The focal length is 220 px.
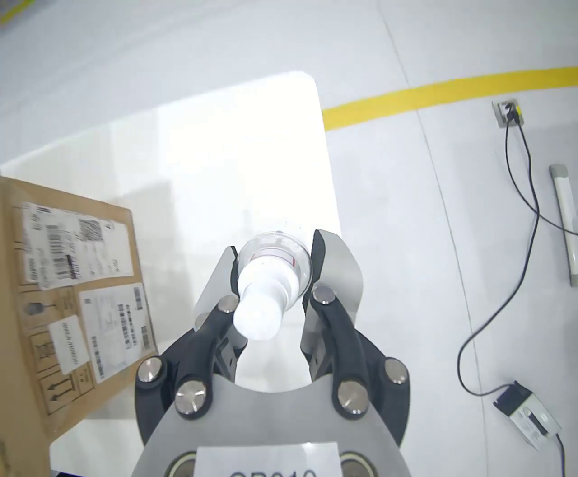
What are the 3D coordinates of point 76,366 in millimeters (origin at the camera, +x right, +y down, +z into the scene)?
(-205, 127, 206)

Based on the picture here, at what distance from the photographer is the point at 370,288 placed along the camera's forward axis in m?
0.814

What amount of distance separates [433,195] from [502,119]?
0.415 metres

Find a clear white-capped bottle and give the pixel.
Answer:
[266,289]

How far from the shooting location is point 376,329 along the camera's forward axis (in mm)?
807

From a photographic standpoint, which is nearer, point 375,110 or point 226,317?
point 226,317

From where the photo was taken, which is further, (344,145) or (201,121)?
(344,145)

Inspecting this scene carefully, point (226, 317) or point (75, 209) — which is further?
point (75, 209)

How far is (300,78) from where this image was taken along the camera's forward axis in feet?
0.935

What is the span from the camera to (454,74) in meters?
0.769

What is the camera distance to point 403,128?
79.9 centimetres

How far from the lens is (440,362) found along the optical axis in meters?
0.778

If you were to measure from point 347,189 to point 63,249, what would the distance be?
2.620 ft

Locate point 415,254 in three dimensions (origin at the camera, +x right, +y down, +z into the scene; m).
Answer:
(0.494, 0.062, 0.799)

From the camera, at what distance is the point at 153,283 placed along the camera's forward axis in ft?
1.016

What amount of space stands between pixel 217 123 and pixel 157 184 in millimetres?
123

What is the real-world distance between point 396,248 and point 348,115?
1.767ft

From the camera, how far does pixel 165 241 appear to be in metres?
0.308
